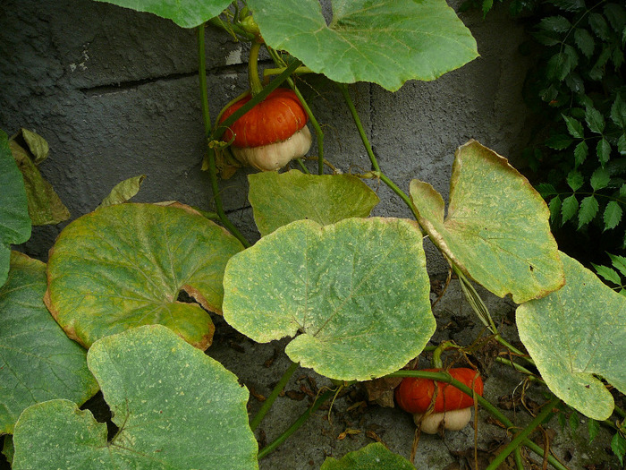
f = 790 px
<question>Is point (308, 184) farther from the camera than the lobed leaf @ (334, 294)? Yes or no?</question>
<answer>yes</answer>
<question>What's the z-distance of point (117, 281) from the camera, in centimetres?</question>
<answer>approx. 94.3 cm</answer>
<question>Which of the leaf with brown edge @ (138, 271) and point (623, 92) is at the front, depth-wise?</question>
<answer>the leaf with brown edge @ (138, 271)</answer>
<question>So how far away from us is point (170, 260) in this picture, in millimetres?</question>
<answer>approx. 978 mm</answer>
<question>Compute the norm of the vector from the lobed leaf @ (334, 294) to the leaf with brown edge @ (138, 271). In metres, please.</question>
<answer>approx. 0.251 m</answer>
